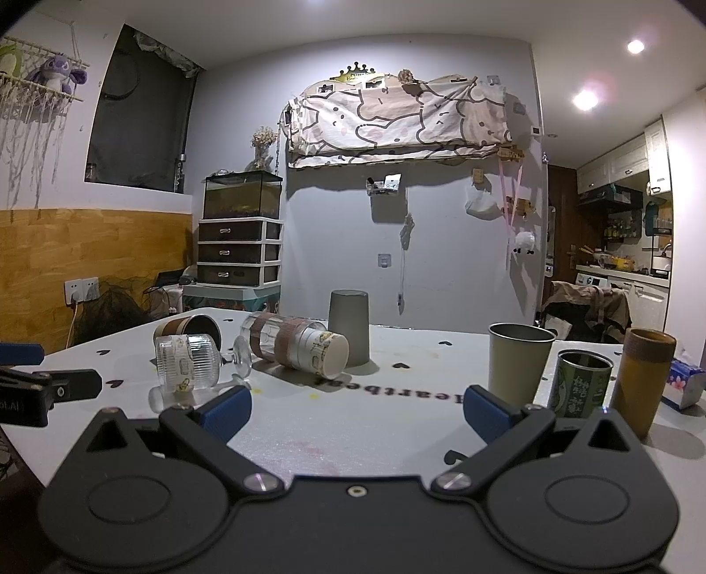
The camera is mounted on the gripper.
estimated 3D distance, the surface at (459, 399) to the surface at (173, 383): 364 mm
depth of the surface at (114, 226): 1062 mm
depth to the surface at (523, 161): 1145 mm
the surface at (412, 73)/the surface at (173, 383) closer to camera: The surface at (173, 383)
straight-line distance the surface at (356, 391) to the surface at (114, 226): 1278 mm
